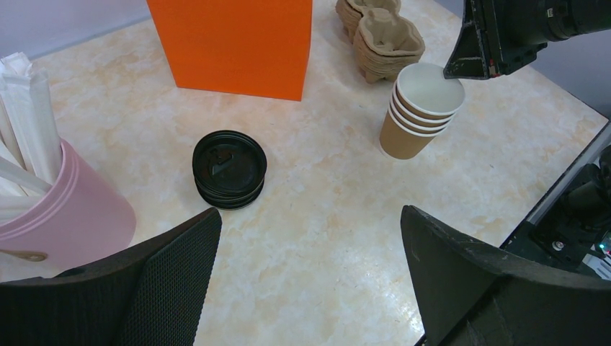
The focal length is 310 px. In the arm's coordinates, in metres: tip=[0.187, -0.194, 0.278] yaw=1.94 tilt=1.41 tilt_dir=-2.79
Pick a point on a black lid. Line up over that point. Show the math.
Black lid: at (230, 160)
Going straight down, the gripper lands at: (291, 301)
Offset right in the picture ~ -0.088 m
Offset up in the picture ~ 0.164 m
Picture right, in the arm's axes = (cos(yaw), sin(yaw)) = (cos(1.94), sin(1.94)) = (-0.361, 0.933)
Picture up, in the arm's axes = (-sin(yaw), cos(yaw)) = (-0.933, -0.361)
Move = offset right * picture right + offset up * picture up = -0.088 * (-0.361, 0.933) + 0.164 * (-0.933, -0.361) = (-0.121, -0.141) m
New position = tip + move = (0.187, -0.194) + (-0.121, -0.141) = (0.066, -0.335) m
Length of the move = sqrt((-0.121)**2 + (-0.141)**2) = 0.186 m
Lined up before the move (within 0.02 m)? 0.186 >= 0.02, so no
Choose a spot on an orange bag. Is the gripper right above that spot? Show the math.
Orange bag: at (236, 42)
Going straight down, the gripper lands at: (291, 301)
Offset right in the picture ~ -0.092 m
Offset up in the picture ~ 0.320 m
Picture right, in the arm's axes = (cos(yaw), sin(yaw)) = (cos(1.94), sin(1.94)) = (-0.361, 0.933)
Picture up, in the arm's axes = (-sin(yaw), cos(yaw)) = (-0.933, -0.361)
Move = offset right * picture right + offset up * picture up = -0.092 * (-0.361, 0.933) + 0.320 * (-0.933, -0.361) = (-0.265, -0.201) m
New position = tip + move = (0.187, -0.194) + (-0.265, -0.201) = (-0.078, -0.395) m
Length of the move = sqrt((-0.265)**2 + (-0.201)**2) = 0.333 m
Lined up (within 0.02 m)? 0.333 >= 0.02, so no
